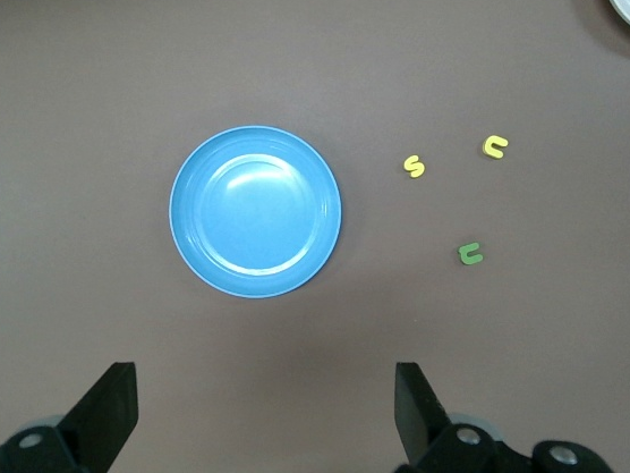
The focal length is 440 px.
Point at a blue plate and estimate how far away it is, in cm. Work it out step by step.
Location: (255, 212)
Endpoints: (169, 212), (341, 212)
Span in pixels = 341 - 169 = 172 px
True span ≈ 19.9 cm
Distance from the camera = focal length · true span / span in pixels = 440 · 19.9 / 172 = 50.9 cm
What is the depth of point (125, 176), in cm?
53.3
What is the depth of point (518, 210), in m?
0.51
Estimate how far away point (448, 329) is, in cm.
52.2
